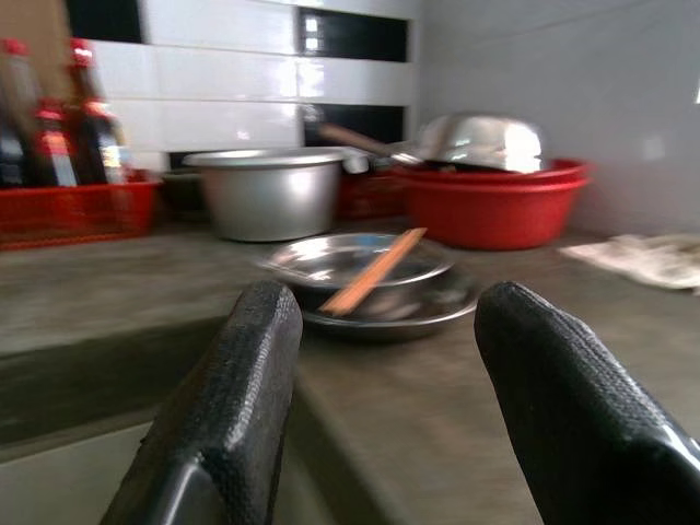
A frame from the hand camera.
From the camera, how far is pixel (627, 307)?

Its depth is about 42.0 cm.

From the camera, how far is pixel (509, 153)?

Its depth is about 57.8 cm.

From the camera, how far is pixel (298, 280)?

Its depth is about 35.0 cm.

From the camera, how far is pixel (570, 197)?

Its depth is about 59.8 cm.

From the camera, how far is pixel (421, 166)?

Its depth is about 60.6 cm.

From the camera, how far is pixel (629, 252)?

Its depth is about 57.5 cm.

